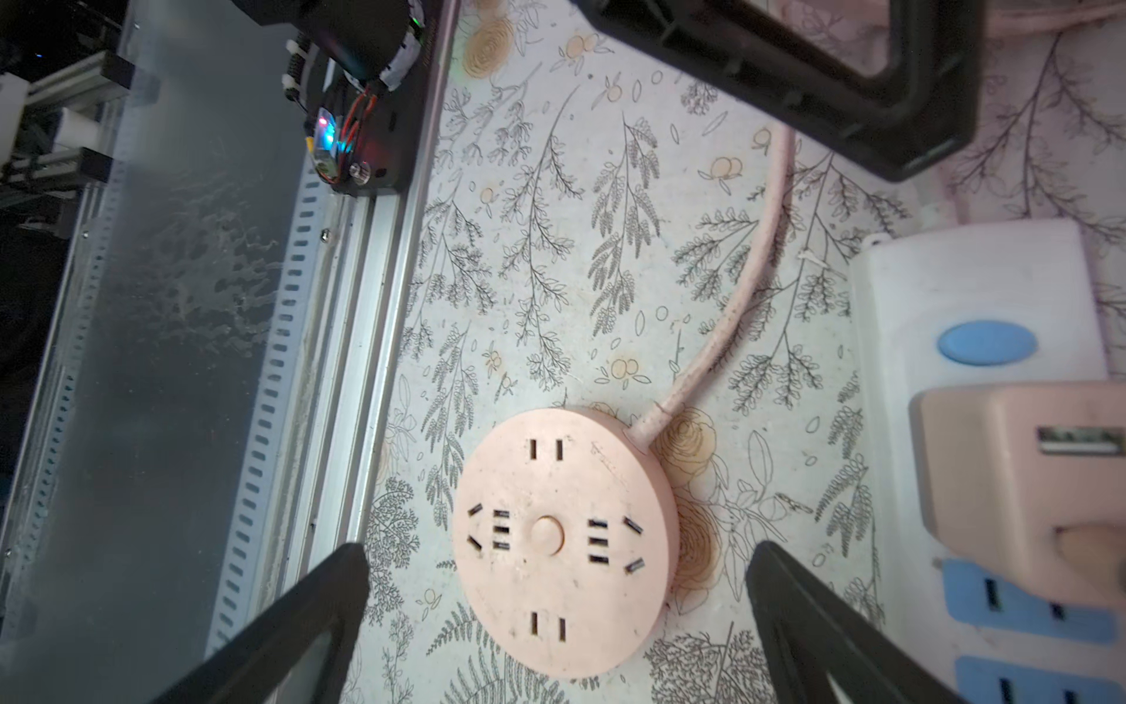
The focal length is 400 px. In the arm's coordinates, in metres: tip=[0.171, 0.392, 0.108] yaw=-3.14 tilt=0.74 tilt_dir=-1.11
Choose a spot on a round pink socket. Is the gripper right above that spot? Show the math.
Round pink socket: at (549, 585)
Going straight down, the gripper lands at: (617, 509)
Error right in the image: about -0.029 m
Error up in the image: about -0.031 m
Image right, in the arm's axes = (cos(yaw), sin(yaw)) = (cos(-3.14), sin(-3.14)) = (-1.000, -0.002)
Image up, in the arm's axes = (-sin(yaw), cos(yaw)) = (0.002, -1.000)
Move = error right * image right + error up * image up = -0.029 * (-1.000, -0.002) + (-0.031) * (0.002, -1.000) = (0.029, 0.031) m
Goal = tip + move = (0.171, 0.392) + (0.029, 0.031) = (0.200, 0.423) m
Length of the move = sqrt(0.029^2 + 0.031^2) = 0.042 m
Lined up (within 0.02 m)? 0.042 >= 0.02, so no
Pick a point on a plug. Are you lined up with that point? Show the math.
Plug: at (1024, 476)
Going straight down, the gripper lands at: (617, 509)
Error right in the image: about 0.097 m
Error up in the image: about 0.021 m
Image right, in the arm's axes = (cos(yaw), sin(yaw)) = (cos(-3.14), sin(-3.14)) = (-1.000, -0.002)
Image up, in the arm's axes = (-sin(yaw), cos(yaw)) = (0.002, -1.000)
Move = error right * image right + error up * image up = 0.097 * (-1.000, -0.002) + 0.021 * (0.002, -1.000) = (-0.097, -0.021) m
Goal = tip + move = (0.171, 0.392) + (-0.097, -0.021) = (0.074, 0.371) m
Length of the move = sqrt((-0.097)^2 + (-0.021)^2) = 0.099 m
Lined up (within 0.02 m)? 0.099 >= 0.02, so no
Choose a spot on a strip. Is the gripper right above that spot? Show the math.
Strip: at (974, 291)
Going straight down, the gripper lands at: (617, 509)
Error right in the image: about 0.115 m
Error up in the image: about 0.068 m
Image right, in the arm's axes = (cos(yaw), sin(yaw)) = (cos(-3.14), sin(-3.14)) = (-1.000, -0.002)
Image up, in the arm's axes = (-sin(yaw), cos(yaw)) = (0.002, -1.000)
Move = error right * image right + error up * image up = 0.115 * (-1.000, -0.002) + 0.068 * (0.002, -1.000) = (-0.115, -0.068) m
Goal = tip + move = (0.171, 0.392) + (-0.115, -0.068) = (0.056, 0.324) m
Length of the move = sqrt((-0.115)^2 + (-0.068)^2) = 0.134 m
Lined up (within 0.02 m)? 0.134 >= 0.02, so no
